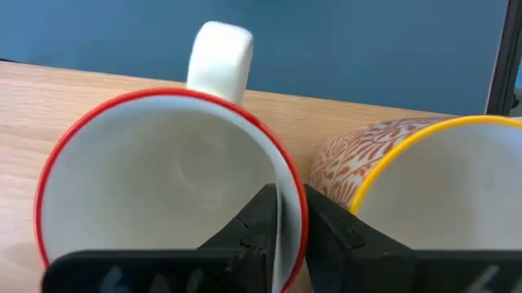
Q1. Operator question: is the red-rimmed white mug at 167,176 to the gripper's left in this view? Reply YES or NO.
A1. YES

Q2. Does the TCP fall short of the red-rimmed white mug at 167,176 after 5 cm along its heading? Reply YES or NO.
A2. NO

